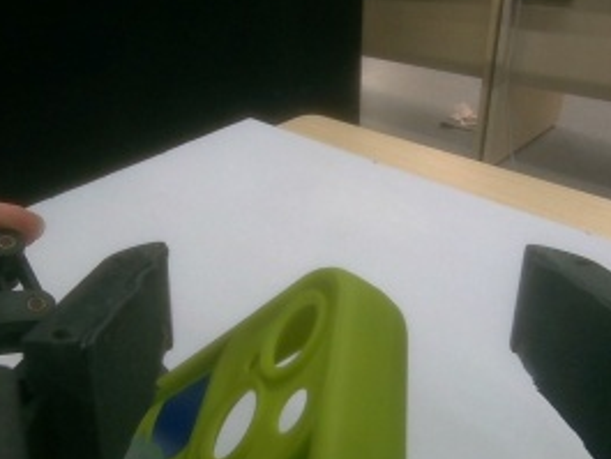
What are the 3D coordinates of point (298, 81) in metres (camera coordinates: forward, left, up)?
(1.445, 0.020, 0.422)

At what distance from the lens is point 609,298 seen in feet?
0.256

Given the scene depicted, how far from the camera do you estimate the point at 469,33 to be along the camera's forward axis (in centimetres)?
166.4

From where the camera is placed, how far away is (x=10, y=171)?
868 millimetres

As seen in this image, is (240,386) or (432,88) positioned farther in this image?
(432,88)

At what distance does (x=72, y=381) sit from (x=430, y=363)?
24.4cm

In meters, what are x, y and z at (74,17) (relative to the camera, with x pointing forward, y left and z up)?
(0.907, 0.420, 0.386)

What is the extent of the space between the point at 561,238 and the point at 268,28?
1.110 m

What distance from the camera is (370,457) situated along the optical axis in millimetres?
62

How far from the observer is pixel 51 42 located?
0.883m

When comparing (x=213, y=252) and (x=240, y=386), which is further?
(x=213, y=252)

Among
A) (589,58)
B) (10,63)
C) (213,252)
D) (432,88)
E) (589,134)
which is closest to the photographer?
(213,252)

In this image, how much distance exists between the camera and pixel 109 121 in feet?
3.325

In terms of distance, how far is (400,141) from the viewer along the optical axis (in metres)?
0.576

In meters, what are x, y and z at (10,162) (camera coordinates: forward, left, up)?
(0.866, 0.517, 0.117)

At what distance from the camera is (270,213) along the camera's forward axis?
0.423m

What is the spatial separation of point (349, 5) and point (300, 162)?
1010 millimetres

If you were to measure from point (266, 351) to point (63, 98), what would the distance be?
98.0cm

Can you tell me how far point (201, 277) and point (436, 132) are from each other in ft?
6.421

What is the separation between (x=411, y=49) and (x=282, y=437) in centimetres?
194.1

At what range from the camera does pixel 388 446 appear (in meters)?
0.065

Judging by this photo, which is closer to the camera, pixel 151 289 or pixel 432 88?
pixel 151 289

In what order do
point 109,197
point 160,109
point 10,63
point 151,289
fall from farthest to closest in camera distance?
point 160,109
point 10,63
point 109,197
point 151,289
